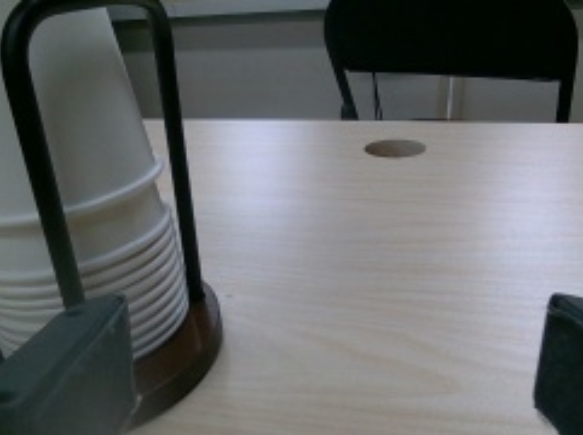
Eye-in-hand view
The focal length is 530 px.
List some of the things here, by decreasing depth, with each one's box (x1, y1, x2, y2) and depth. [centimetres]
1. black chair: [324, 0, 578, 123]; 84.0 cm
2. black wire cup holder: [0, 0, 223, 423]; 18.7 cm

